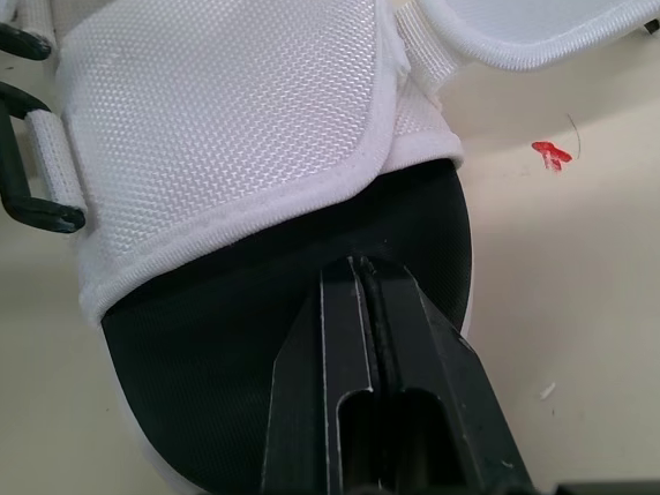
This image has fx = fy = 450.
Point <70, 365> appears at a camera distance of 0.10 metres.
Looking at point <384, 364> and point <104, 426>, the one further back is point <104, 426>.
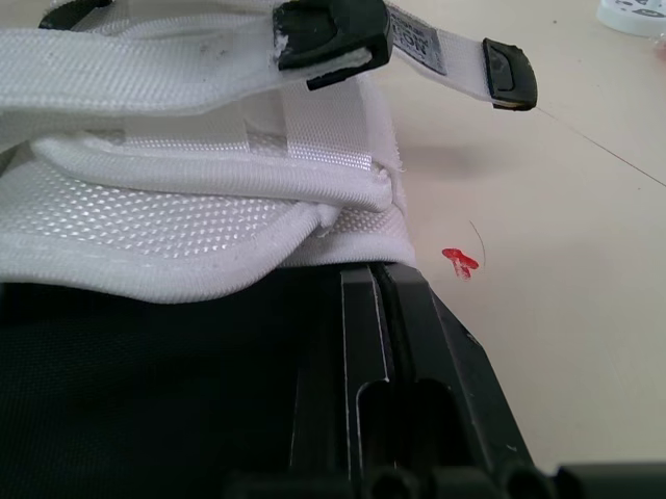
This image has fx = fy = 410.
Point <22, 166> appears at a camera distance of 0.07 metres.
